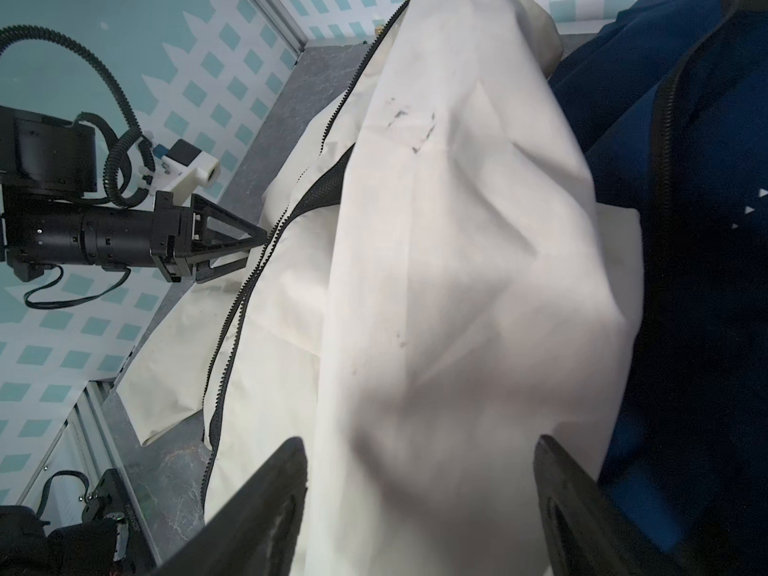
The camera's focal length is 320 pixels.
Question: How far the fingers are from the zipper teeth at [328, 128]?
(A) 676 mm
(B) 386 mm
Answer: (B) 386 mm

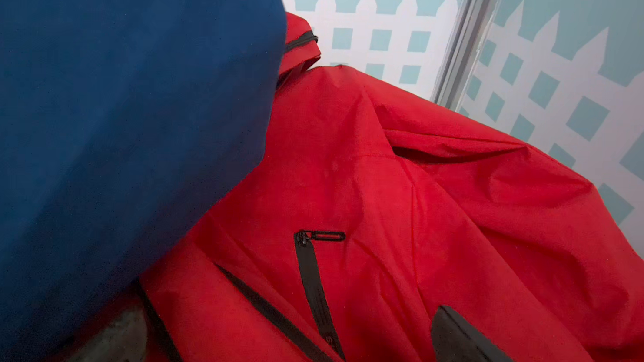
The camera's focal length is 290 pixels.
Question: How far the fingers are from the red jacket at [619, 357]?
(A) 30 mm
(B) 228 mm
(C) 59 mm
(D) 116 mm
Answer: (B) 228 mm

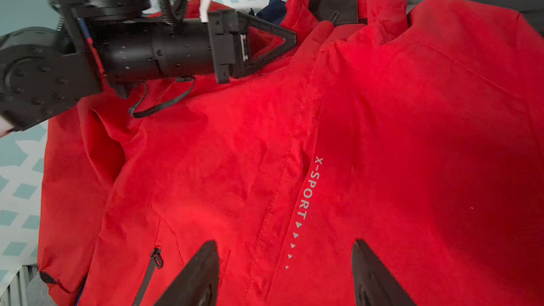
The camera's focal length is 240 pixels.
Question: How far the fingers are from the zipper at [155, 256]?
(A) 152 mm
(B) 1061 mm
(C) 555 mm
(D) 290 mm
Answer: (D) 290 mm

